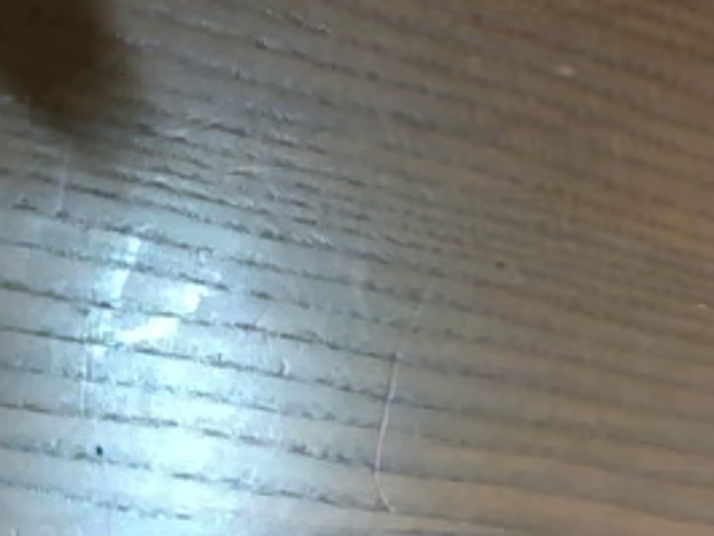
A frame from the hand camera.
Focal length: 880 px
[INFO] range to the point at (243,518) (millimeters): 170
[INFO] line length the point at (437,467) to the point at (243,518) (millimeters): 38
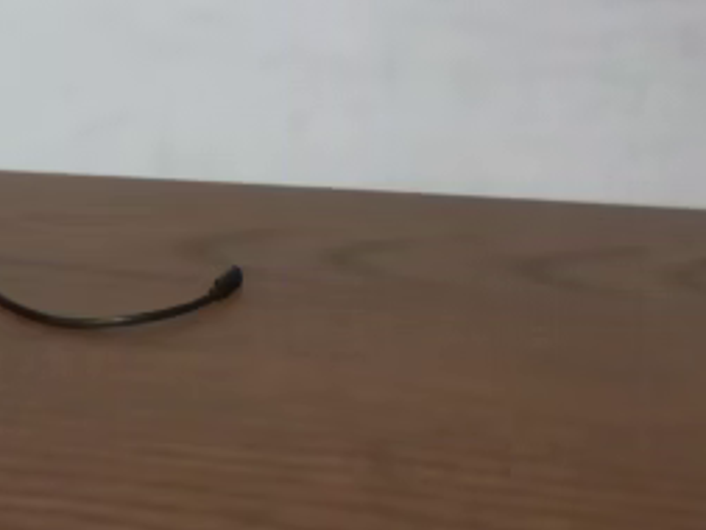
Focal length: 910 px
[INFO] range to the point at (235,188) (millimeters): 609
[INFO] line length the point at (110,235) to the point at (339,51) (millimeters): 186
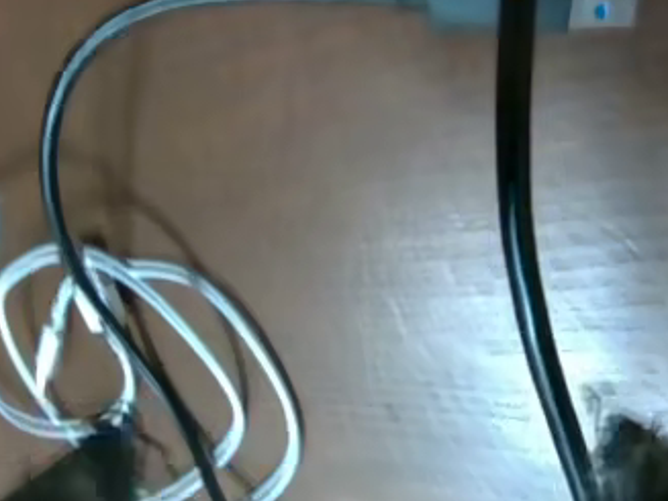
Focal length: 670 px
[INFO] range to the point at (111,86) (millimeters): 186
[INFO] line length the point at (9,191) to the point at (72,262) (millimeters): 35
